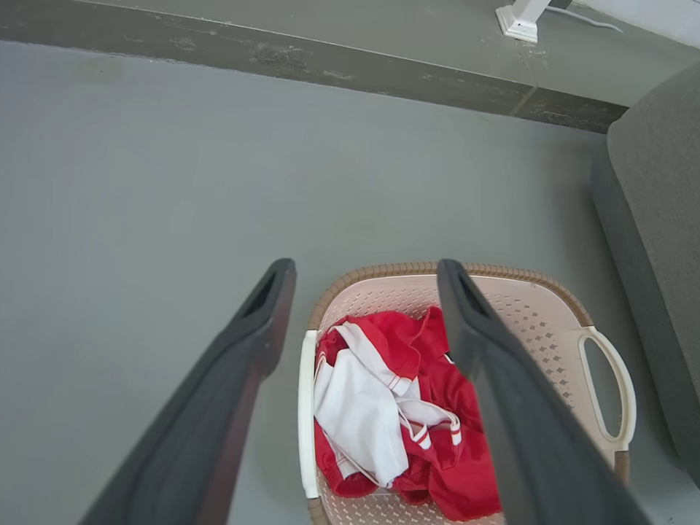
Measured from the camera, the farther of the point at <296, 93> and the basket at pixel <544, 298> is the point at <296, 93>.
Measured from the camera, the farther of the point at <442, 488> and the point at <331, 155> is the point at <331, 155>.
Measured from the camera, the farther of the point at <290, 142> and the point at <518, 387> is the point at <290, 142>.
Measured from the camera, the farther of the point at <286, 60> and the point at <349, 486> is the point at <286, 60>.
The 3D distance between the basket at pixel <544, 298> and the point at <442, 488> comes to 20.9cm.
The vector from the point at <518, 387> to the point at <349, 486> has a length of 33.9cm.
